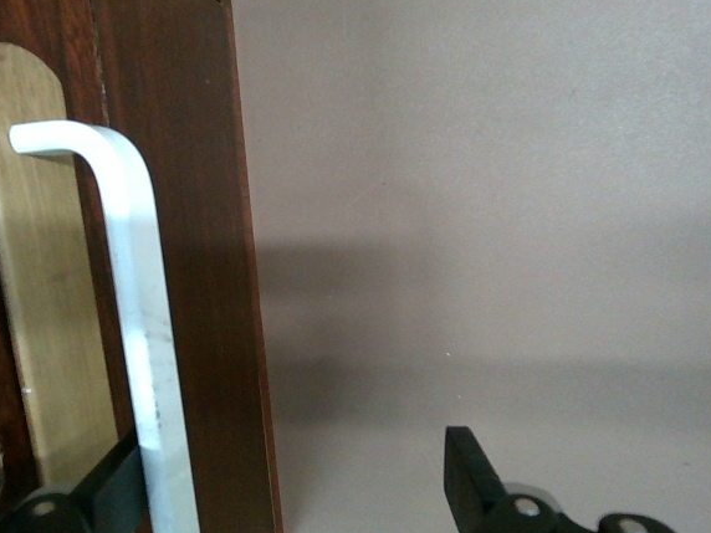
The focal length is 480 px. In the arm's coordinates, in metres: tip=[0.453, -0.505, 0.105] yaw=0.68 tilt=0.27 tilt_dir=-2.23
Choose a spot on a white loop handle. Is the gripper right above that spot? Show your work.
White loop handle: at (137, 341)
Going straight down, the gripper lands at: (368, 349)
Gap right in the image ≈ -0.027 m
Gap up in the image ≈ 0.051 m
Image right, in the arm's axes = (cos(yaw), sin(yaw)) = (cos(0.68), sin(0.68)) = (0.778, 0.629)
Image up, in the arm's axes = (-sin(yaw), cos(yaw)) = (-0.629, 0.778)
Move = gap right * image right + gap up * image up = -0.027 * (0.778, 0.629) + 0.051 * (-0.629, 0.778) = (-0.053, 0.023) m
Target = tip + move = (0.453, -0.505) + (-0.053, 0.023) = (0.400, -0.482) m
Distance to move = sqrt((-0.053)^2 + 0.023^2) = 0.058 m
Lined up (within 0.02 m)? 0.058 >= 0.02, so no
